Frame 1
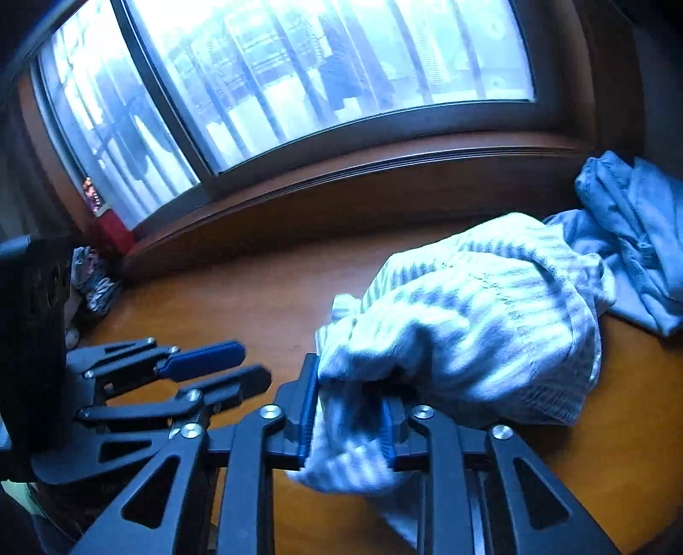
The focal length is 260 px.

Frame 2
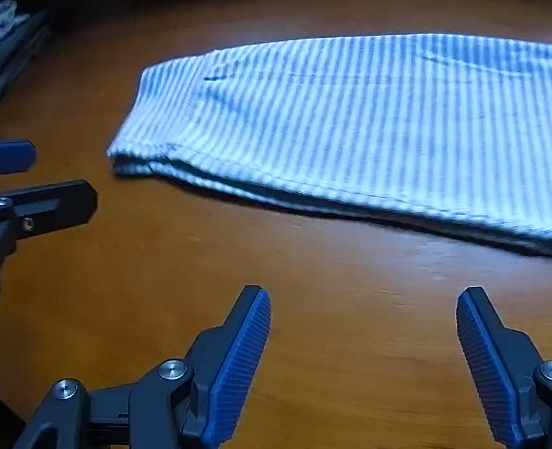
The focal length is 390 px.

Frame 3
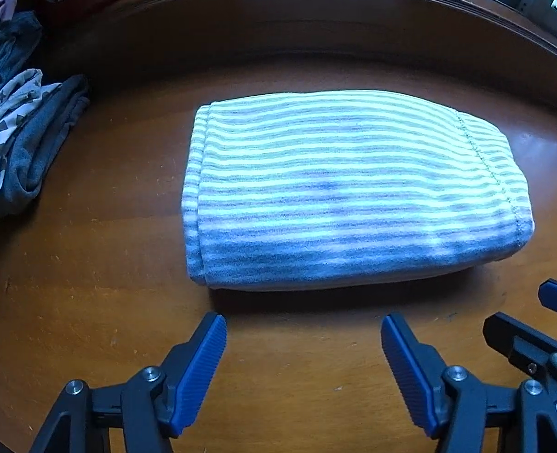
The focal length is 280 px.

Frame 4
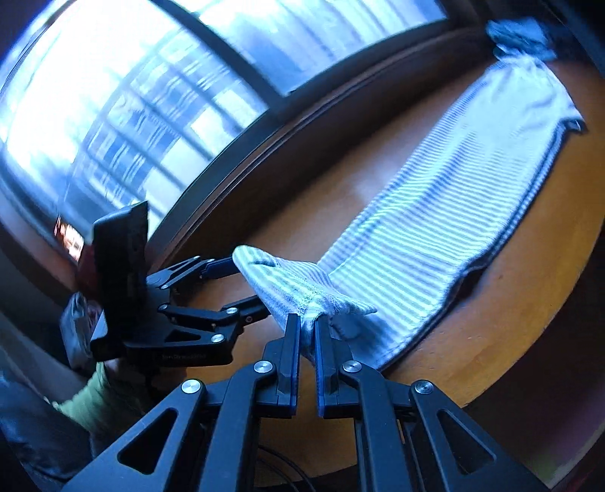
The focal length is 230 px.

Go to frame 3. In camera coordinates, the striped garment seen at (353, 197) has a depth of 5.2 in.
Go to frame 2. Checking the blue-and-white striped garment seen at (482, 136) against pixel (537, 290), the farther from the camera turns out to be the blue-and-white striped garment seen at (482, 136).
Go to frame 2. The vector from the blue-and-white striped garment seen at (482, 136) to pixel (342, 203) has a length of 3.3 in.
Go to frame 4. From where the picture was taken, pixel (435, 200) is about 9.6 in away.
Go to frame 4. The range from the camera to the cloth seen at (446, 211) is 9.0 in.
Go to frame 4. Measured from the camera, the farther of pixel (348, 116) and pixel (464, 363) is pixel (348, 116).
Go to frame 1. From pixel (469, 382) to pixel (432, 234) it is 9.7 in.
